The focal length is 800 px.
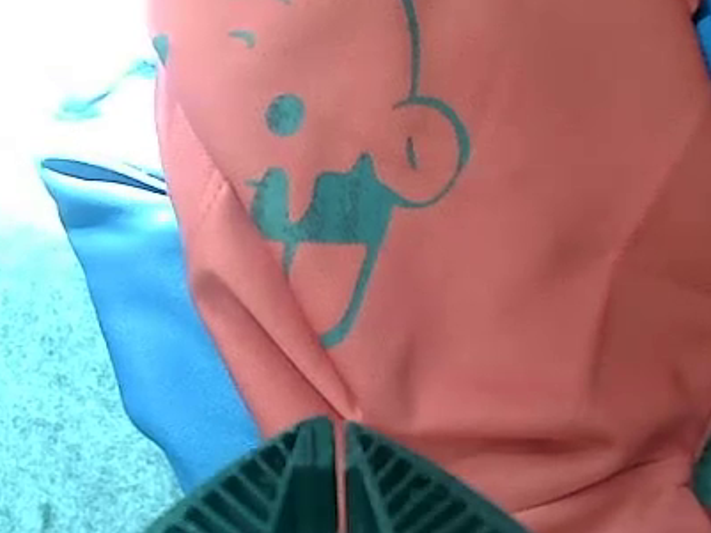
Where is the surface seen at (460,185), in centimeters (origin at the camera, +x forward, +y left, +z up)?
(20.1, -2.6, 2.0)

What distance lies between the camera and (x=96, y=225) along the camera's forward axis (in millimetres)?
237

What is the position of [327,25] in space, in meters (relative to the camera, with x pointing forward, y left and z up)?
(0.204, 0.007, 0.060)

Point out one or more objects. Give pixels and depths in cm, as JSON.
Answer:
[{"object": "red shirt", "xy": [527, 236], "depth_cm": 19.9}]

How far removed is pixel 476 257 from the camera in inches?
7.81

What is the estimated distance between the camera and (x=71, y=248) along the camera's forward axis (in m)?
0.265

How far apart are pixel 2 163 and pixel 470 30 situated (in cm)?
16.6

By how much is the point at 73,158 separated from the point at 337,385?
4.16 inches

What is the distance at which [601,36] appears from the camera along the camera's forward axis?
0.644ft

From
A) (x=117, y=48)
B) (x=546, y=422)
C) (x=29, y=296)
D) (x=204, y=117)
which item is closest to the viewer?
(x=546, y=422)

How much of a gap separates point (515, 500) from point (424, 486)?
86 millimetres

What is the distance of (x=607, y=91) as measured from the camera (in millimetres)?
197

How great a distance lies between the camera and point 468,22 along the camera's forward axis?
20.0 cm

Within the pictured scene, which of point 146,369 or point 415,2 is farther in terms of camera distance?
point 146,369

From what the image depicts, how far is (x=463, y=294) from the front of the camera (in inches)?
7.74

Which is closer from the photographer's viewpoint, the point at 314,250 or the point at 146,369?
the point at 314,250

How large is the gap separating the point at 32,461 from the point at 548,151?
0.188m

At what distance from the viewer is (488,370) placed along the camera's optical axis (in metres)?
0.193
